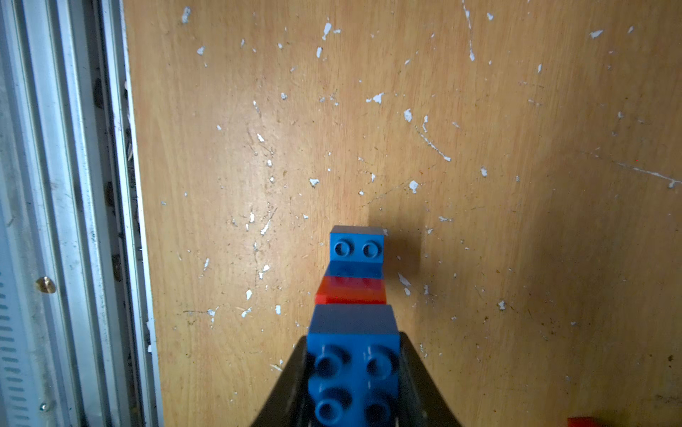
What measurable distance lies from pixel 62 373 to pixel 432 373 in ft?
1.20

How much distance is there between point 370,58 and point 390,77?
19mm

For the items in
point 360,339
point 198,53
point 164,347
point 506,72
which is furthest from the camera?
point 164,347

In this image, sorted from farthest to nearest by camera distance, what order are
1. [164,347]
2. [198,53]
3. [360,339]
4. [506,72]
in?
[164,347], [198,53], [506,72], [360,339]

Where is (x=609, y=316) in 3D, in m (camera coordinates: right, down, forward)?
(0.199, 0.074, 0.180)

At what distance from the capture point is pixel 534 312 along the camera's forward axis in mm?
185

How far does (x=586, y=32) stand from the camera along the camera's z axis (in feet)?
0.50

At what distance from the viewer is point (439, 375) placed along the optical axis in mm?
204

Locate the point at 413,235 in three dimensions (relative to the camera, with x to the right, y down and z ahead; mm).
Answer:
(53, 17, 185)

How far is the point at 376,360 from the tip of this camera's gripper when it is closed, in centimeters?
2.2

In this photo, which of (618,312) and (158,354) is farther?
(158,354)

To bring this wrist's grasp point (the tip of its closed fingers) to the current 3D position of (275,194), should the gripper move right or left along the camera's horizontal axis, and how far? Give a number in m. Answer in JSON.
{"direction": "left", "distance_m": 0.057}

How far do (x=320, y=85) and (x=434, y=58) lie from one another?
0.08 meters

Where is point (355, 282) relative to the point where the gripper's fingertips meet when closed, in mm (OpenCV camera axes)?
(4, -20, 16)

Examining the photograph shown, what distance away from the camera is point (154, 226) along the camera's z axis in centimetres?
21.0

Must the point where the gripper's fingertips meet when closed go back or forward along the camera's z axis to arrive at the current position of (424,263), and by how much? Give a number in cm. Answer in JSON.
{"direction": "forward", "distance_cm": 9.3}

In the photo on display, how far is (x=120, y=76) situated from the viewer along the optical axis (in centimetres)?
21.3

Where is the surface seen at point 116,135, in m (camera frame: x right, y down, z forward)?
(-0.210, -0.065, 0.219)

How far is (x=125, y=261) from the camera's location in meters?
0.24

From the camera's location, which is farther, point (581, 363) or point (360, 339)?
point (581, 363)

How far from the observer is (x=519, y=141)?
0.17 meters

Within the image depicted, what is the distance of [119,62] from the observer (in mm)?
211

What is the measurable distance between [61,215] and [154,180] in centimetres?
10.0

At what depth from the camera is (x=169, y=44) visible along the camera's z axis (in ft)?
0.60

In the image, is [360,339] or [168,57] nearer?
[360,339]

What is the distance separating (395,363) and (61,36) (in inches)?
12.57

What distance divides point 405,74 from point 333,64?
0.05 metres
